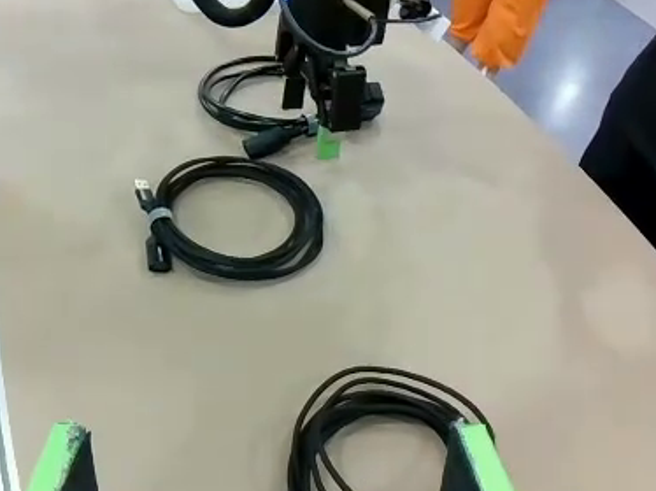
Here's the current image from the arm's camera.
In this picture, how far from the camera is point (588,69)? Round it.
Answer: Close to 274 cm.
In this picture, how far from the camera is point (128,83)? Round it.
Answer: Close to 70 cm.
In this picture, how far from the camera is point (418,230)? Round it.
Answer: Close to 57 cm.
